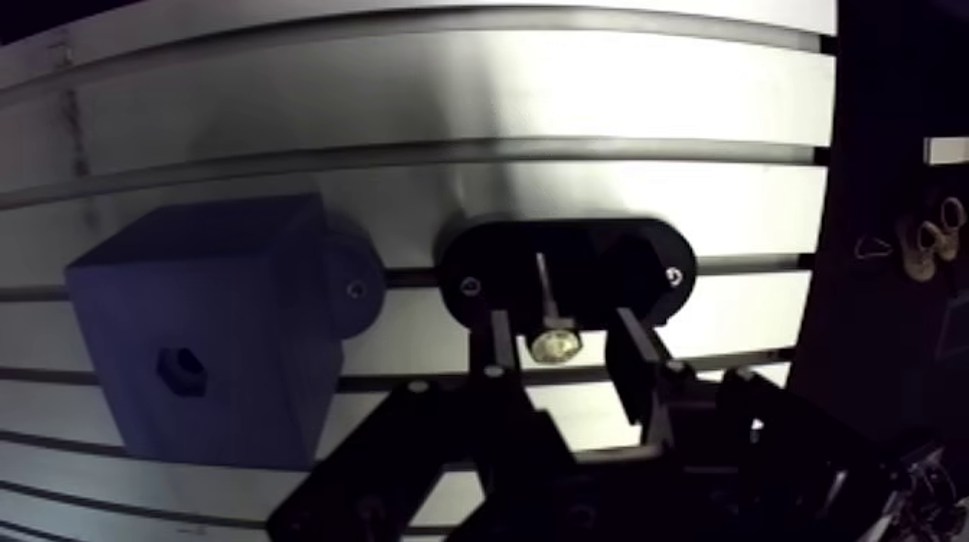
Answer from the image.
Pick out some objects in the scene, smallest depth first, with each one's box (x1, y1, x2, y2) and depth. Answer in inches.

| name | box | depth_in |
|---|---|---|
| blue plastic box | [66, 196, 385, 468] | 5.9 |
| brown shoe | [897, 218, 943, 283] | 45.6 |

